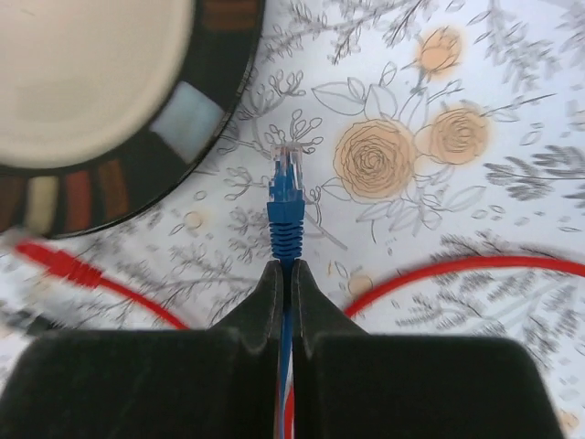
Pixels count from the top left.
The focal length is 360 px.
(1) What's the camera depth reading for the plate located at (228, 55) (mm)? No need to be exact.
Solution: 145
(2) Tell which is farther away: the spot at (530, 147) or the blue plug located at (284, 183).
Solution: spot at (530, 147)
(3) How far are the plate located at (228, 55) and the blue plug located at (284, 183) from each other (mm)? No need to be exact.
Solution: 59
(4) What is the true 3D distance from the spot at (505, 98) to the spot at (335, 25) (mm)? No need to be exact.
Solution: 86
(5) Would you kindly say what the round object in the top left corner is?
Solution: It appears to be a plate with a pale centre and a dark rim with coloured blocks.
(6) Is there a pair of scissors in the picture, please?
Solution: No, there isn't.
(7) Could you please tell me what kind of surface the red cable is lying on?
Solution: A white floral-patterned cloth or covering
